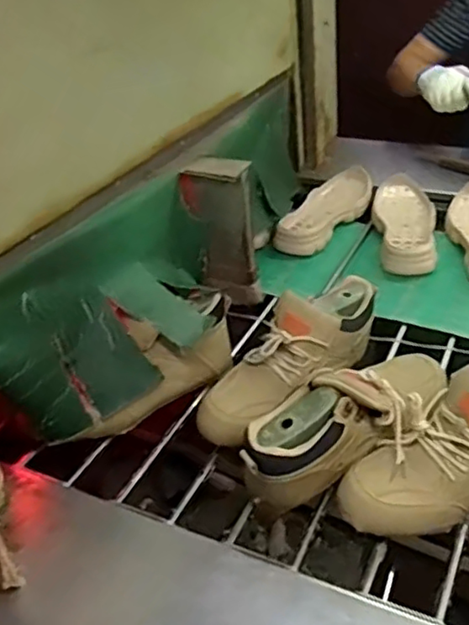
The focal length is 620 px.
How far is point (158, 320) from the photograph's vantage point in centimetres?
75.9

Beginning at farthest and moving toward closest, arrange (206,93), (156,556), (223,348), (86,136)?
(206,93), (223,348), (86,136), (156,556)

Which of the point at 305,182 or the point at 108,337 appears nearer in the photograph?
the point at 108,337

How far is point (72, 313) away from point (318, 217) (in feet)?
1.774

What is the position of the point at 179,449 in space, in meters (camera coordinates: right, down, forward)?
(-0.084, 0.212, 1.004)

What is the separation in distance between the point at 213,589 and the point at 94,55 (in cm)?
55.7

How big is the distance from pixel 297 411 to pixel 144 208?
34.7 cm

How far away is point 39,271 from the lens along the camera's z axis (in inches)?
26.92

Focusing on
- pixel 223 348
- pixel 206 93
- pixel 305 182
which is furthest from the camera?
pixel 305 182

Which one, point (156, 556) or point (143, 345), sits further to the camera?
point (143, 345)

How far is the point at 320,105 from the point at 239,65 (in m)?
0.319

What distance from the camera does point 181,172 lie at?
86.8 cm

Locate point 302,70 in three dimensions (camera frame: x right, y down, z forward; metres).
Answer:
(0.131, -0.469, 1.173)

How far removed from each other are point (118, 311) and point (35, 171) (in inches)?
7.66

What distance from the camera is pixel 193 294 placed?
2.755ft

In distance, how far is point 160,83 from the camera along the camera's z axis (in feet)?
2.682

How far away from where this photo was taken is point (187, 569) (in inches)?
23.66

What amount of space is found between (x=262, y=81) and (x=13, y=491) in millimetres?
736

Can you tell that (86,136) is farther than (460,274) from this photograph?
No

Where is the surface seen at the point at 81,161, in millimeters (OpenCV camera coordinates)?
(-172, -170, 705)

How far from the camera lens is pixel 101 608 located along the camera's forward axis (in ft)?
1.966

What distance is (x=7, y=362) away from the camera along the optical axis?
0.675 meters

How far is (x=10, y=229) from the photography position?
638mm
